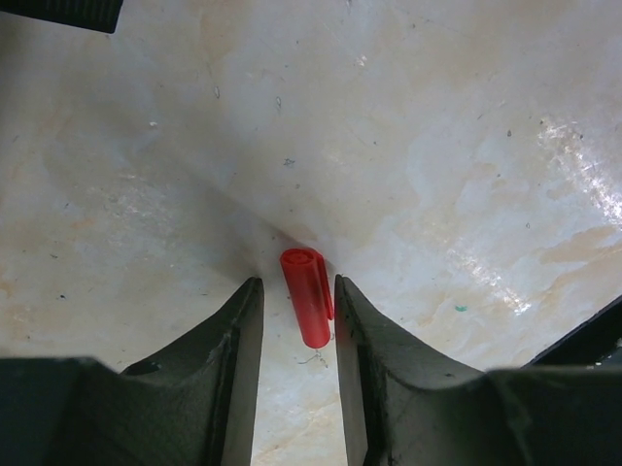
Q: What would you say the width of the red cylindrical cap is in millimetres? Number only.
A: 14
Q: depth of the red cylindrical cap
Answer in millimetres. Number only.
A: 152
